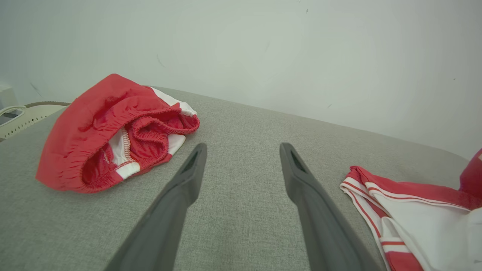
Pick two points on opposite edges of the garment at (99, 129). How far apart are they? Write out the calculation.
Actual size ≈ 10.8 cm
Edge pixels: (71, 104), (146, 171)
Size in pixels = √((146 - 71)² + (171 - 104)²) = 101 px
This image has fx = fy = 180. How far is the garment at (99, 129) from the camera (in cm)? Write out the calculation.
Distance from the camera = focal length × actual size / size in pixels = 180 × 10.8 / 101 = 19.2 cm
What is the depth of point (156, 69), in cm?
55.8
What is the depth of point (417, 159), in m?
0.374
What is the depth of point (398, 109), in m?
0.607
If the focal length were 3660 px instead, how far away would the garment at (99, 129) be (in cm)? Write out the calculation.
Distance from the camera = focal length × actual size / size in pixels = 3660 × 10.8 / 101 = 391.4 cm
